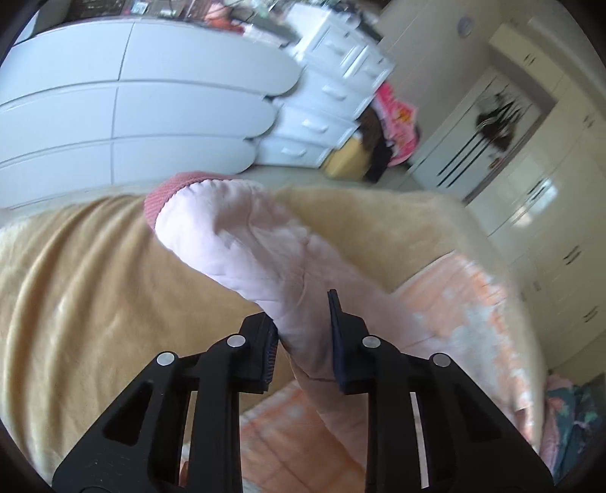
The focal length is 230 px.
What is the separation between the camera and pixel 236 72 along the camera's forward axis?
569 millimetres

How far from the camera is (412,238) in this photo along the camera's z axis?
40.4 cm

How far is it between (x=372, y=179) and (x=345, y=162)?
0.299 meters

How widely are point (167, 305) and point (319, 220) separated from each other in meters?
0.209

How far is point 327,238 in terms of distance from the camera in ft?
0.918

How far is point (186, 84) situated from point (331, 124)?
76.2 centimetres

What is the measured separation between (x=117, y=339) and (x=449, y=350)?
384 millimetres

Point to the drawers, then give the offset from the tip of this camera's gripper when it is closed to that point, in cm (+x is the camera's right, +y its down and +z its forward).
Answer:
[325,94], offset (10.5, -69.7, 77.4)

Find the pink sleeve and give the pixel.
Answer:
[242,242]

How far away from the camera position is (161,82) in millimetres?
463

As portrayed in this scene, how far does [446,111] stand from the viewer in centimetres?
216.6

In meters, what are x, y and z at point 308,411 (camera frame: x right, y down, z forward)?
(0.004, 0.126, 0.140)

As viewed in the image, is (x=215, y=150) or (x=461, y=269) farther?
(x=215, y=150)

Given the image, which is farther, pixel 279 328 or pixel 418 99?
pixel 418 99

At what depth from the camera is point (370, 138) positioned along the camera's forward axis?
116.7cm

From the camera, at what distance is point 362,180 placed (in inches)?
59.97

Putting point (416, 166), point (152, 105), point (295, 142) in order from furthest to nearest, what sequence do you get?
point (416, 166)
point (295, 142)
point (152, 105)

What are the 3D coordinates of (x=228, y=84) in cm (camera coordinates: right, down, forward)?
(-23.6, -50.1, 59.7)

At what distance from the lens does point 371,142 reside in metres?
1.175
